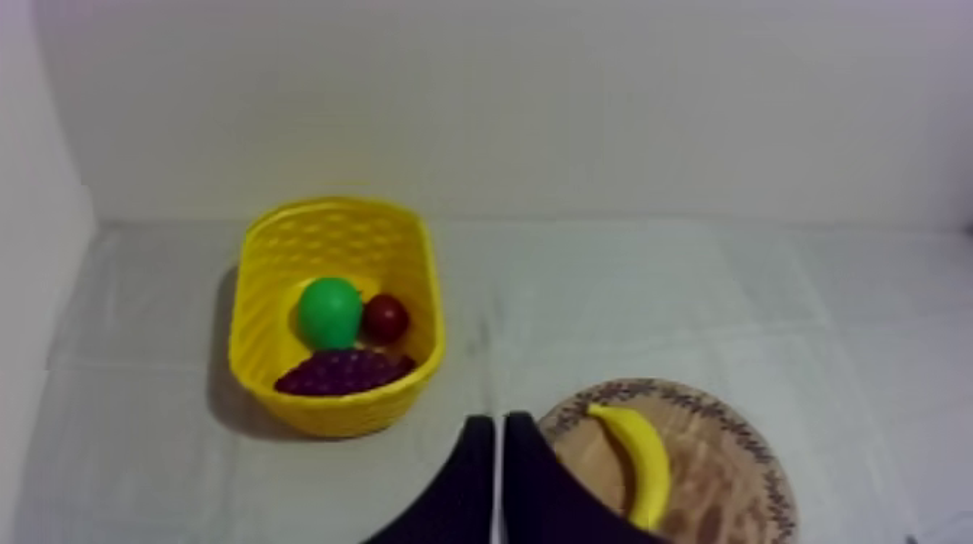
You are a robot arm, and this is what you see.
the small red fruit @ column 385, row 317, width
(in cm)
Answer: Around 5.0 cm
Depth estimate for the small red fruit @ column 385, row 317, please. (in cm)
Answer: Around 57.9 cm
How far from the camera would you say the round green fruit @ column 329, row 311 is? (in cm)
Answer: Around 55.5 cm
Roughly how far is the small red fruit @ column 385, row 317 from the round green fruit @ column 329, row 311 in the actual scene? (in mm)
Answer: Around 60 mm
